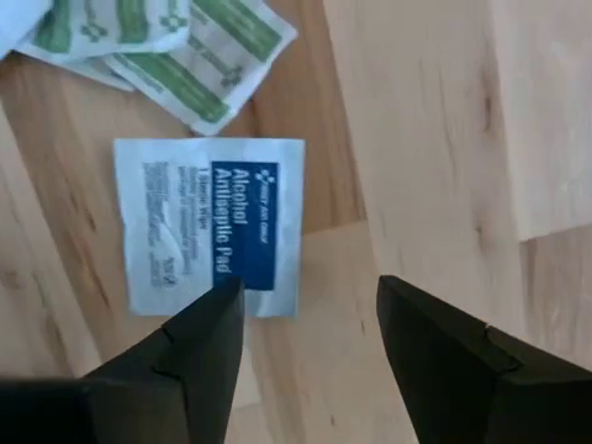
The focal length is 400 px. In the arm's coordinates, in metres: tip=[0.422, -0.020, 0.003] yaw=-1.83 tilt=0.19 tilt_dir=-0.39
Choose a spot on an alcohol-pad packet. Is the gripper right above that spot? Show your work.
Alcohol-pad packet: pixel (89, 28)
Going straight down, the gripper lands at: (313, 277)
Error right in the picture: about -0.056 m
Error up in the picture: about 0.066 m
Picture right, in the arm's axes = (cos(yaw), sin(yaw)) = (cos(-1.83), sin(-1.83)) = (-0.256, -0.967)
Picture up, in the arm's axes = (-sin(yaw), cos(yaw)) = (0.967, -0.256)
Move = error right * picture right + error up * picture up = -0.056 * (-0.256, -0.967) + 0.066 * (0.967, -0.256) = (0.078, 0.037) m
Target = tip + move = (0.422, -0.020) + (0.078, 0.037) = (0.500, 0.017) m
Length of the move = sqrt(0.078^2 + 0.037^2) = 0.086 m
Lined up (within 0.02 m)? 0.086 >= 0.02, so no
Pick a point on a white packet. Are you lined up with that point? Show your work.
White packet: pixel (210, 190)
Going straight down, the gripper lands at: (313, 277)
Error right in the picture: about -0.030 m
Error up in the picture: about 0.026 m
Picture right, in the arm's axes = (cos(yaw), sin(yaw)) = (cos(-1.83), sin(-1.83)) = (-0.256, -0.967)
Picture up, in the arm's axes = (-sin(yaw), cos(yaw)) = (0.967, -0.256)
Move = error right * picture right + error up * picture up = -0.030 * (-0.256, -0.967) + 0.026 * (0.967, -0.256) = (0.033, 0.022) m
Target = tip + move = (0.422, -0.020) + (0.033, 0.022) = (0.455, 0.002) m
Length of the move = sqrt(0.033^2 + 0.022^2) = 0.040 m
Lined up (within 0.02 m)? 0.040 >= 0.02, so no
